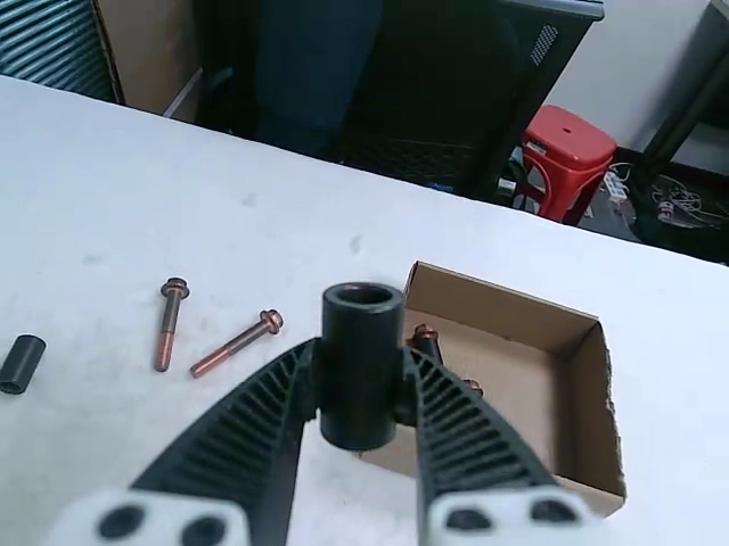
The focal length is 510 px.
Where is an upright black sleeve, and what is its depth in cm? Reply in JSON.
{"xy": [361, 330], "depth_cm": 12.2}
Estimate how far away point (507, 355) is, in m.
0.421
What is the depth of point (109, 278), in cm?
39.3
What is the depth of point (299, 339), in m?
0.389
